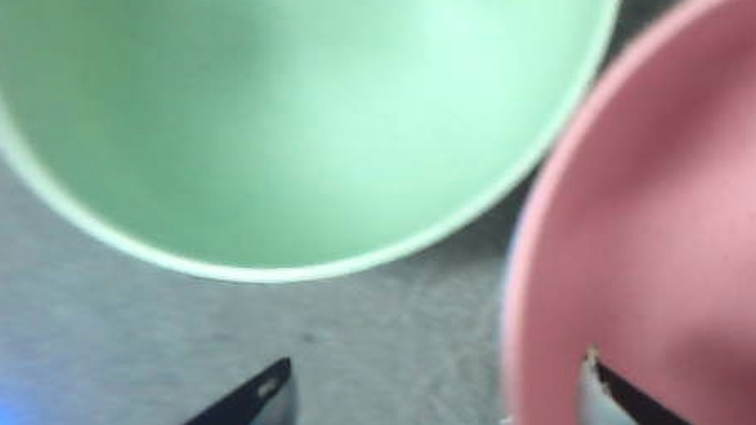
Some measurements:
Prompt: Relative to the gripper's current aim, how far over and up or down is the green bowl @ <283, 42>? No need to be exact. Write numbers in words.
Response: left five centimetres; up four centimetres

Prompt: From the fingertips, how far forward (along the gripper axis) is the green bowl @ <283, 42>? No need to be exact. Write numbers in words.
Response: twelve centimetres

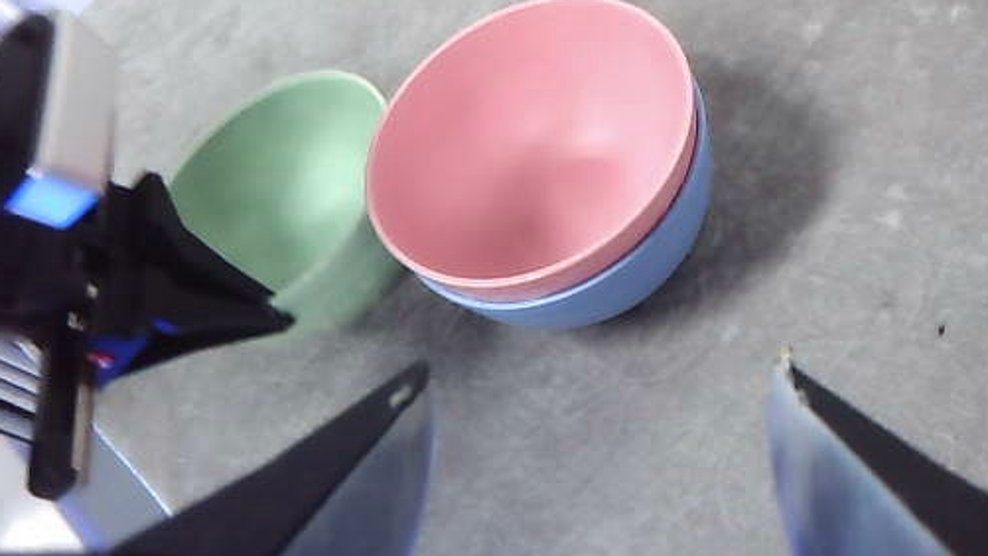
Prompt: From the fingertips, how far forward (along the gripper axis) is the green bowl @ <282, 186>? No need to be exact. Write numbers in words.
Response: thirty-five centimetres

